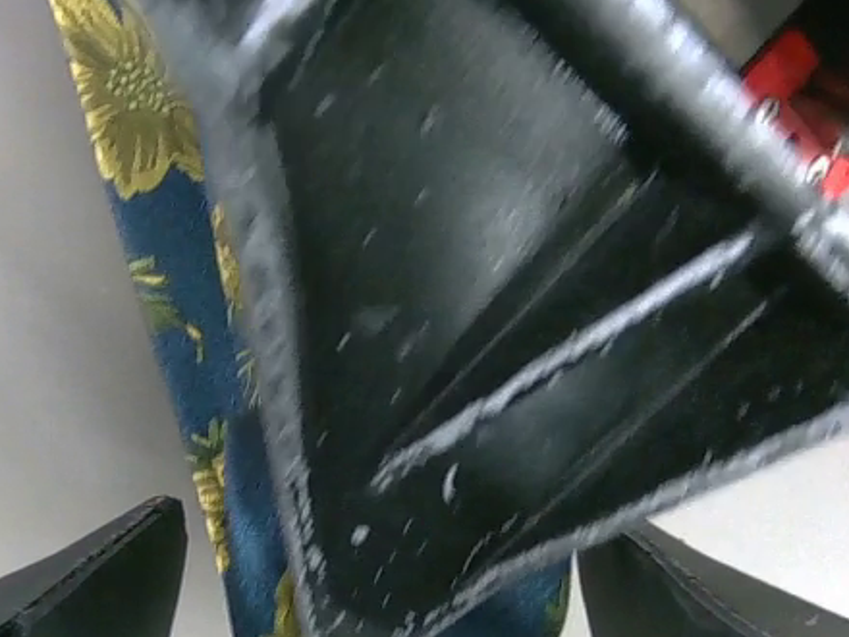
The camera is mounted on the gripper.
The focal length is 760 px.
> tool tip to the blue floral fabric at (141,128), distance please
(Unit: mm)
About 89 mm from the blue floral fabric.
